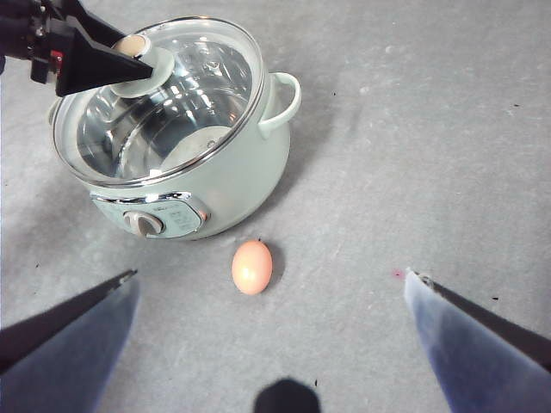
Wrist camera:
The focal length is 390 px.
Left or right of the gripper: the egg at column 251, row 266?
left
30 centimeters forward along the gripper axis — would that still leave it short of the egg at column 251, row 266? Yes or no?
no
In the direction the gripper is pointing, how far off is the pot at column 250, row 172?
27.2 centimeters
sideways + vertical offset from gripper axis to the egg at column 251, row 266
left: 3.1 centimeters; down: 13.0 centimeters
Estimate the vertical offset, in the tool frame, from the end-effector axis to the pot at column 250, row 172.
down: 4.1 centimeters
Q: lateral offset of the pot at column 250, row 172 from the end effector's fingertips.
left: 3.2 centimeters
